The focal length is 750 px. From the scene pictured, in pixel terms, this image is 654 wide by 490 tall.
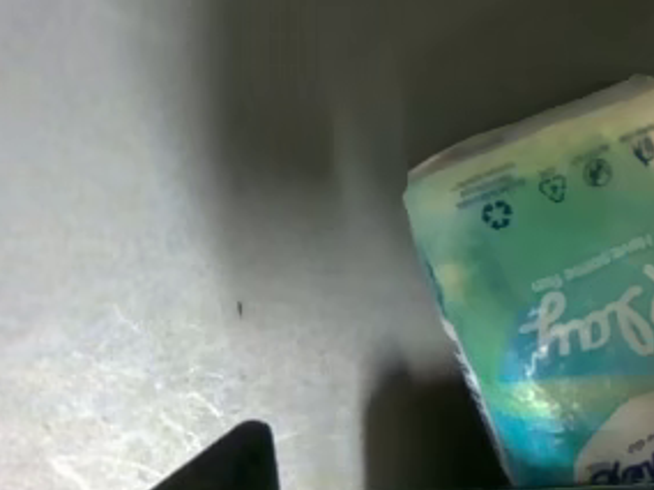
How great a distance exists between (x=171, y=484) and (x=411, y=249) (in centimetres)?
7.0

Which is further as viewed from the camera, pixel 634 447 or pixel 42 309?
pixel 42 309

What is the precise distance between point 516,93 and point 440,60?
1.5cm

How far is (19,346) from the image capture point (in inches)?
5.84

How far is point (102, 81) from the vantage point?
0.137m

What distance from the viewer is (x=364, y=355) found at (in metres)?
0.148

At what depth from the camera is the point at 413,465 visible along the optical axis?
15.3cm

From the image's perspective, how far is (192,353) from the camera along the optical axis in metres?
0.148

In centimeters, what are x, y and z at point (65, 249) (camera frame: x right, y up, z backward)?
(-4.5, 0.0, -14.4)

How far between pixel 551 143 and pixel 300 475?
8.2 centimetres

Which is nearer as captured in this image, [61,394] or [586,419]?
[586,419]

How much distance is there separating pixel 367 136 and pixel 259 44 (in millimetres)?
25

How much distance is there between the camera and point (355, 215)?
14.1cm

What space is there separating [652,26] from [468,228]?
0.055m

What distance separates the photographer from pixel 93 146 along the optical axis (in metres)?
0.140

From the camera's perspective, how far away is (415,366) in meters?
0.148

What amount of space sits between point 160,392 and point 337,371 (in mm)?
33

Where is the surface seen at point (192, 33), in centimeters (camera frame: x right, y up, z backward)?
(-2.2, 3.7, -13.5)

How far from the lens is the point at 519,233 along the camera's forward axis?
118mm

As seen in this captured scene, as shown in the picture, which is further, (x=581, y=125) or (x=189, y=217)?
(x=189, y=217)

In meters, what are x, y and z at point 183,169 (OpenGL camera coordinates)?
(-0.025, 0.014, -0.140)
